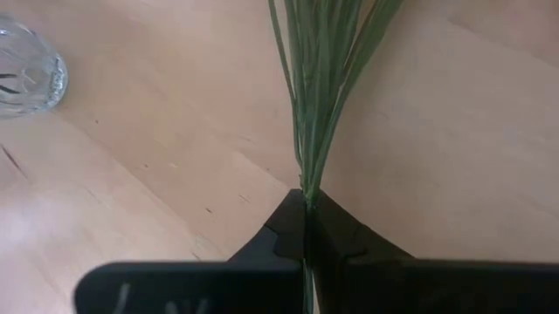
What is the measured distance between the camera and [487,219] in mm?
102

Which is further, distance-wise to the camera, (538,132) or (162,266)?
(538,132)

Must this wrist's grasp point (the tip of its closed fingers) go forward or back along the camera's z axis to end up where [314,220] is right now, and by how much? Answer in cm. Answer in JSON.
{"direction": "back", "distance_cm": 2.8}

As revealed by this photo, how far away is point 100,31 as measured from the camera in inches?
6.65

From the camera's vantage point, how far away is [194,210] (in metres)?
0.14

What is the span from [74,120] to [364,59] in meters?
0.17

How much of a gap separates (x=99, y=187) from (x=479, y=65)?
0.20 m

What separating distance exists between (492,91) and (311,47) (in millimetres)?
69

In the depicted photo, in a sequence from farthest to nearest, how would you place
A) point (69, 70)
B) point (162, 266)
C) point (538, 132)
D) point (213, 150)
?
point (69, 70) > point (213, 150) > point (538, 132) > point (162, 266)

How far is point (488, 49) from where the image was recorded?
10.4cm

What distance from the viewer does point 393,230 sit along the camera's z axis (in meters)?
0.11

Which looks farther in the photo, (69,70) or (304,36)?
(69,70)

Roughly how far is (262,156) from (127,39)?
0.11 m

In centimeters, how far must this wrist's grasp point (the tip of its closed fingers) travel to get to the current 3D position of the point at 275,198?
2.3

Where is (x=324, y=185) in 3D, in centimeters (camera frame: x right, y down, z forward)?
(2.0, 1.2, 12.2)

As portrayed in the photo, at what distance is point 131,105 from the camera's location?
0.16 m

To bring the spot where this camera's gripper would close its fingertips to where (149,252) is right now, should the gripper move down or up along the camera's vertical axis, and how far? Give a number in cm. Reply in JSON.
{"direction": "down", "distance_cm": 3.3}

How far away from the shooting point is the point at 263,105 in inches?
5.21

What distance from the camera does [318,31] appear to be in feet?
0.34

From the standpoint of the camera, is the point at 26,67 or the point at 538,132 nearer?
the point at 538,132

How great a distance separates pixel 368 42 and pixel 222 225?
0.346 ft

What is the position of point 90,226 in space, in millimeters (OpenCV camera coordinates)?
(-112, 42, 165)

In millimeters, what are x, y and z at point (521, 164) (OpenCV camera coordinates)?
(87, 3, 99)

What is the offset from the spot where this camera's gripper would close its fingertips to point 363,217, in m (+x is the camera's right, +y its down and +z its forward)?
(0.025, 0.007, 0.007)

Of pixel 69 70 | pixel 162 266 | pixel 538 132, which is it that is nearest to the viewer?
pixel 162 266

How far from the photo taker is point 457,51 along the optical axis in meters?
0.11
